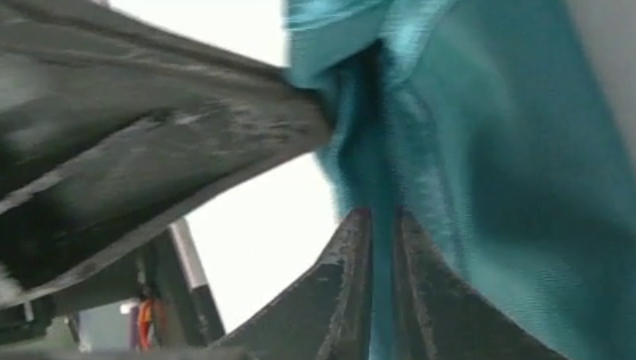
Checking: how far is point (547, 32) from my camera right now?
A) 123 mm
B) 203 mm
A)
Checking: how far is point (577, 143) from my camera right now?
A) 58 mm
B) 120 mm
B)
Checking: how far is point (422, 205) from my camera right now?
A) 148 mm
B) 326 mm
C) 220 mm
A)
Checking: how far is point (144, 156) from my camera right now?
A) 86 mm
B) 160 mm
B)
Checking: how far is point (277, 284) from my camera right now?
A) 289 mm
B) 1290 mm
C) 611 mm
A)
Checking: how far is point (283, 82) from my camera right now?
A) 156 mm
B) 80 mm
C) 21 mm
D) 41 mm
A)
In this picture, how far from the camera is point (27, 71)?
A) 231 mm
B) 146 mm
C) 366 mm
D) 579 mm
B)
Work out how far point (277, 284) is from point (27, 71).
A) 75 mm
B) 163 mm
B)
